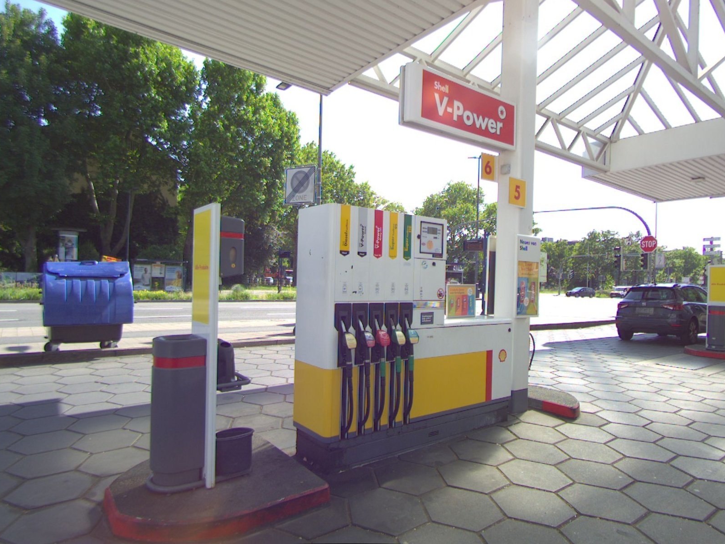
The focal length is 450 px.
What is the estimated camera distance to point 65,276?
7.05m

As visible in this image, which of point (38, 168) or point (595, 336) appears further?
point (38, 168)

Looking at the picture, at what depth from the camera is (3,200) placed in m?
30.6

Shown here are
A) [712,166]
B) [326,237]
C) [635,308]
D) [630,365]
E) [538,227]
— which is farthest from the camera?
[538,227]

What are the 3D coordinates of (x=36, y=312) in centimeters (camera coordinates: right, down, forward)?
(-497, 59, 668)

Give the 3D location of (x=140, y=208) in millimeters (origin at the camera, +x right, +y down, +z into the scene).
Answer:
(-21858, -5965, 43485)

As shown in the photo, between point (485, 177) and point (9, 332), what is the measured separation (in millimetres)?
10518

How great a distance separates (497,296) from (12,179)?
35.5m

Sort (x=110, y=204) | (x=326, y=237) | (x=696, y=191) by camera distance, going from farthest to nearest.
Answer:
(x=110, y=204), (x=696, y=191), (x=326, y=237)

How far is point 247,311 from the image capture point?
19.1 meters

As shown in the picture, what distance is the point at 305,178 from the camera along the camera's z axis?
40.5 ft

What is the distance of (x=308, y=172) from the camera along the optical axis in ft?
40.4

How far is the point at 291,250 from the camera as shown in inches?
141

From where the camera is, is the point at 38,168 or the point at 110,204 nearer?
the point at 38,168

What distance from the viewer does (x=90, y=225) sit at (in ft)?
134

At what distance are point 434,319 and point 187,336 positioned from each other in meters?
7.31

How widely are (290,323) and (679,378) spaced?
639cm

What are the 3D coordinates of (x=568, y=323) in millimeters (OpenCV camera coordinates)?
(7616, 1820, 16659)

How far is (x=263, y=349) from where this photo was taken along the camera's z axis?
811cm

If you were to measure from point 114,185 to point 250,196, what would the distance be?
11450 millimetres

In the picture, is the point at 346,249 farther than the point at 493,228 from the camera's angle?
No

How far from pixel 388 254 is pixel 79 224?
37432 millimetres

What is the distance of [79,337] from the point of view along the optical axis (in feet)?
23.7
